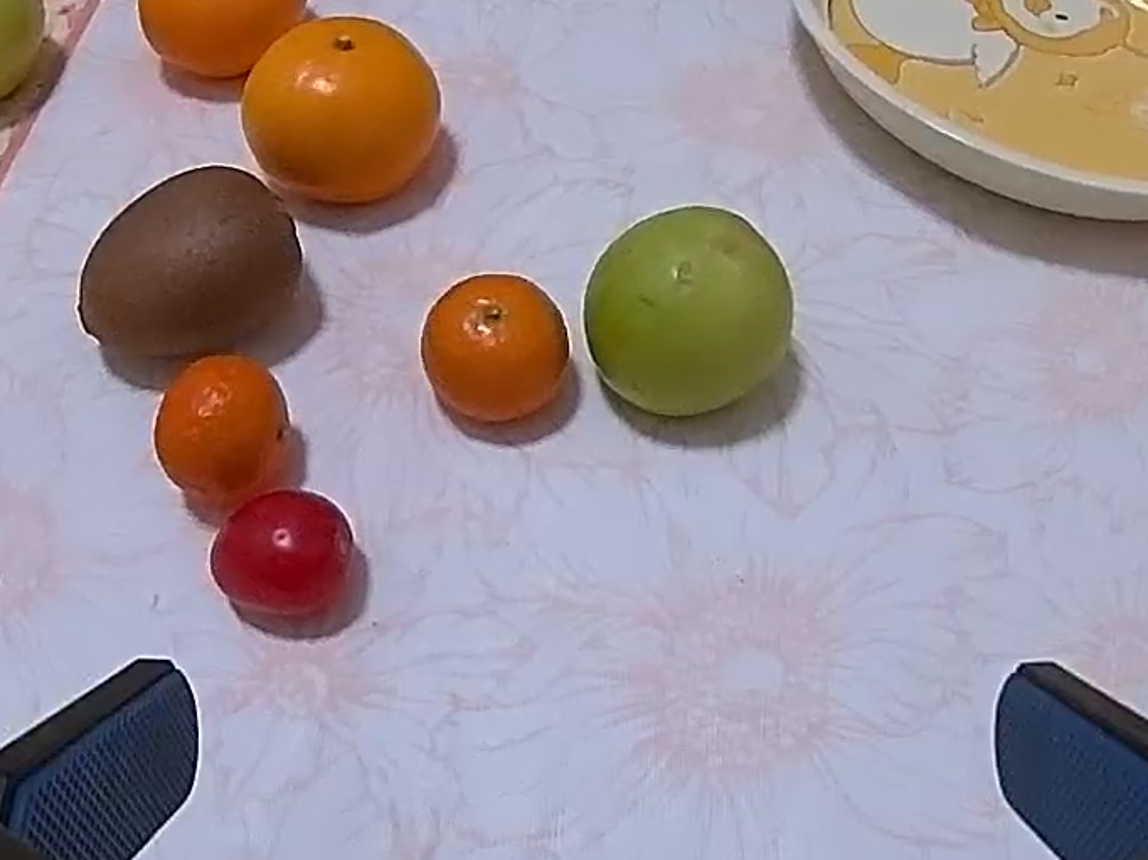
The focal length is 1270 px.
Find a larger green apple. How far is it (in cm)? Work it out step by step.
Location: (689, 313)
Edge pixels: (588, 348), (788, 278)
Size in pixels = √((788 − 588)² + (348 − 278)²) = 212 px
Actual size ≈ 5.2 cm
Depth = focal length × actual size ÷ size in pixels = 1270 × 5.2 ÷ 212 = 31.2 cm
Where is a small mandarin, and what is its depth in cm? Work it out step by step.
Location: (495, 347)
Edge pixels: (482, 274), (508, 425)
Size in pixels = √((508 − 482)² + (425 − 274)²) = 153 px
Actual size ≈ 3.8 cm
Depth = focal length × actual size ÷ size in pixels = 1270 × 3.8 ÷ 153 = 31.5 cm
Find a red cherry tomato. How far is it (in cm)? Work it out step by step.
Location: (280, 554)
Edge pixels: (275, 614), (289, 490)
Size in pixels = √((289 − 275)² + (614 − 490)²) = 125 px
Actual size ≈ 2.9 cm
Depth = focal length × actual size ÷ size in pixels = 1270 × 2.9 ÷ 125 = 29.5 cm
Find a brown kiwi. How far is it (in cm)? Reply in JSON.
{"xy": [192, 260], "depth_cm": 31.5}
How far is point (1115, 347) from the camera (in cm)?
34.0
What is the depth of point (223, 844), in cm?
25.8
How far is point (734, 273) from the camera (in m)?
0.30
